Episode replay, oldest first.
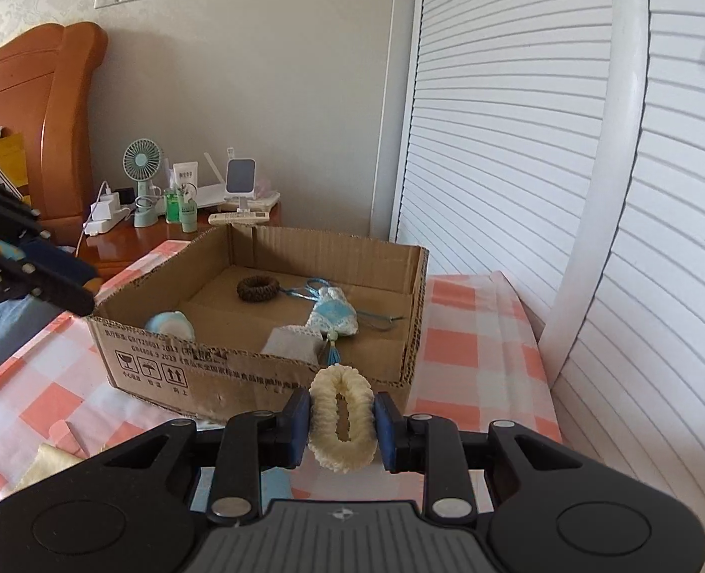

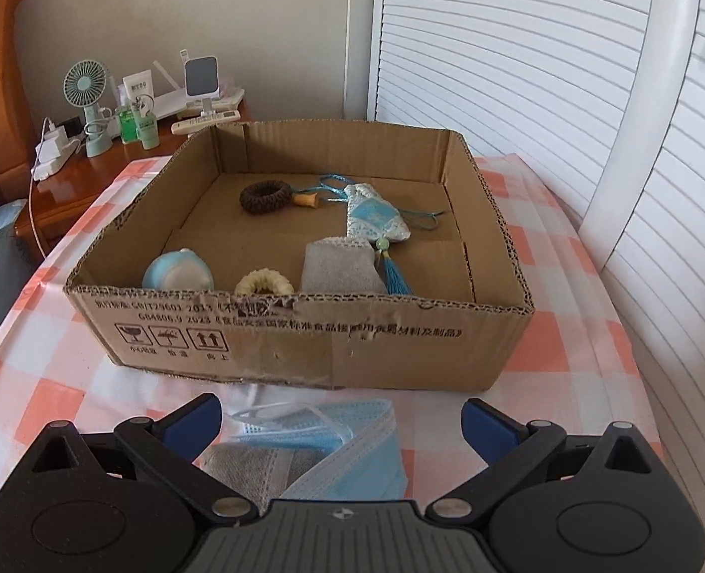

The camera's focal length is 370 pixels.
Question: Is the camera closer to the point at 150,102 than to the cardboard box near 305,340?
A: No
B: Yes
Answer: A: No

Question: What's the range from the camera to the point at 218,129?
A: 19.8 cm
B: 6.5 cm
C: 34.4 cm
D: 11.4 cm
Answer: C: 34.4 cm

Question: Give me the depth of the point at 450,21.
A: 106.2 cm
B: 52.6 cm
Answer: B: 52.6 cm

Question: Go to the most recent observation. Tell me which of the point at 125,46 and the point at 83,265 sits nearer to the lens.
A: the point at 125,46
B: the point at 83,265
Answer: B: the point at 83,265

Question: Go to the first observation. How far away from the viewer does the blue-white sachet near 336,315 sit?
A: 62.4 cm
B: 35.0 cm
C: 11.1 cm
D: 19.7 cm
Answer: B: 35.0 cm

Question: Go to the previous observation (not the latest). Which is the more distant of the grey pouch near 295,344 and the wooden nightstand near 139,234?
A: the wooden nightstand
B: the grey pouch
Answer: A: the wooden nightstand

